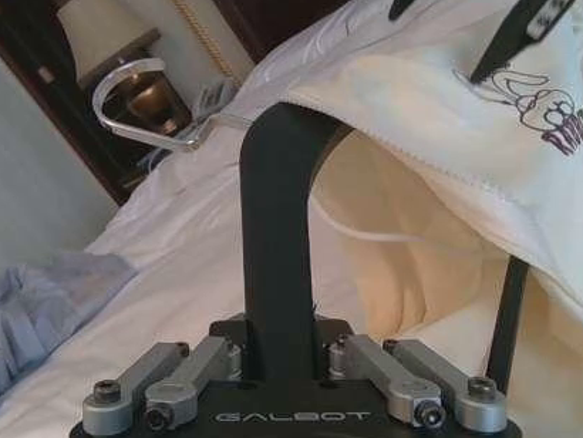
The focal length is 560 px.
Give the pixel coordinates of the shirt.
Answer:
[499,159]

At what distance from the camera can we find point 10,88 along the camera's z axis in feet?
10.91

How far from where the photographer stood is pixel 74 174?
3518 mm

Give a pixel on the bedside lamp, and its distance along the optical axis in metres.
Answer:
(104, 26), 2.253 metres

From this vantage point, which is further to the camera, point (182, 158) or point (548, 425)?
point (182, 158)

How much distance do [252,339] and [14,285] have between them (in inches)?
36.31

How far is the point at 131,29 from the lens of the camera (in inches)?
90.28

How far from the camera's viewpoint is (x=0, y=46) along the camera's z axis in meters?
3.23

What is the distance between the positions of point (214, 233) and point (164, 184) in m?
0.69

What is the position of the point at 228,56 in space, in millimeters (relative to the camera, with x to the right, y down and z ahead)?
(-279, -715, 2427)

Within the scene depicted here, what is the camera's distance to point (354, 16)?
1.59 meters

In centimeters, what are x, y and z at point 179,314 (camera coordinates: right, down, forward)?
(-12.3, 10.6, 61.3)

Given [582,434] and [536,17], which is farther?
[536,17]

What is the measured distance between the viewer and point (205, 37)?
7.909ft

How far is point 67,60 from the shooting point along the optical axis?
340.1 cm

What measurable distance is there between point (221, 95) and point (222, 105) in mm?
68

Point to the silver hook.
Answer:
(100, 95)

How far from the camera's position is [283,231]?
202 mm

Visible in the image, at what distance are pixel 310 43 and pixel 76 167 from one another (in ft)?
7.67

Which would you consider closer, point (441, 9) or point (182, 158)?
point (441, 9)
